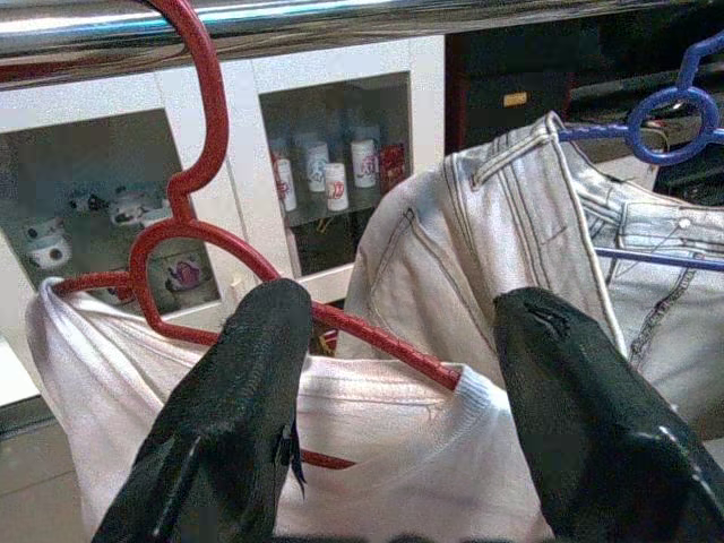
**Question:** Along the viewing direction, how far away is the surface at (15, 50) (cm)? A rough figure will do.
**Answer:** 12 centimeters, roughly.

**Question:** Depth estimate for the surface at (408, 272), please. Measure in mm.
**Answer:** The surface at (408, 272) sits about 306 millimeters away.

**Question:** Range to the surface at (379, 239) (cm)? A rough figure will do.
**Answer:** It's 32 centimeters away.

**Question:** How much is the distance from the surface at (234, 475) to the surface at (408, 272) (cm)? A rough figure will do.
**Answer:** Roughly 25 centimeters in a straight line.

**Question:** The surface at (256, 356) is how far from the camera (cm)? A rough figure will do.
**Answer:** The depth is 7 centimeters.

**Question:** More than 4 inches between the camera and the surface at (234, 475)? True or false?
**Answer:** False

